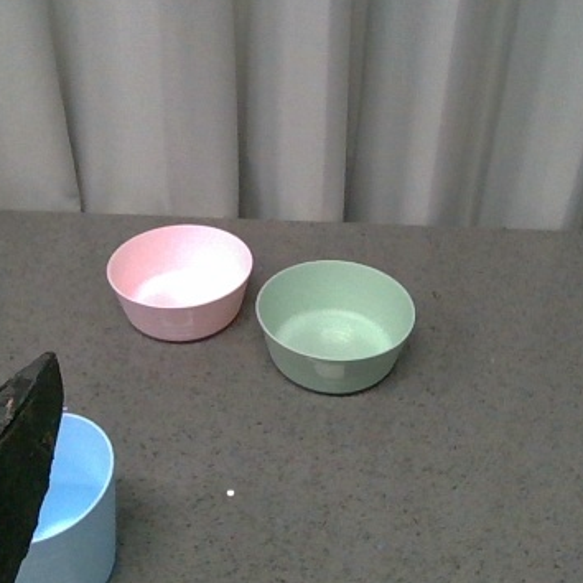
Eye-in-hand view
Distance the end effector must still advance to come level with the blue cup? 4 inches
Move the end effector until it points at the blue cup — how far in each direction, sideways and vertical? left by 4 inches, down by 9 inches
